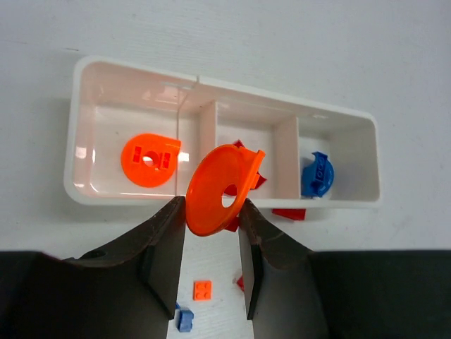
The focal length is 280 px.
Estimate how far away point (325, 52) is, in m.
0.361
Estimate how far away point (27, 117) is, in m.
0.213
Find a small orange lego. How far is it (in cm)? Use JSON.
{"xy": [202, 287], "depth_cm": 25.3}
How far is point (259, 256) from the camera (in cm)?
7.8
